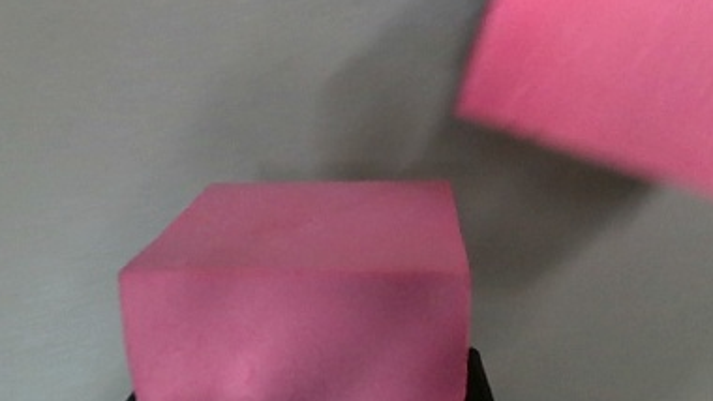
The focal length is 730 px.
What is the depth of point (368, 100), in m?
0.209
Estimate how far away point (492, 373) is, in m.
0.220
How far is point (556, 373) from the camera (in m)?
0.217
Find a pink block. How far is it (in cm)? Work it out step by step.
Position in the image: (295, 313)
Edge pixels: (132, 373), (464, 373)
Size in pixels = 464 - 132 = 332 px
Actual size ≈ 5.6 cm
Depth = focal length · actual size / size in pixels = 730 · 5.6 / 332 = 12.3 cm
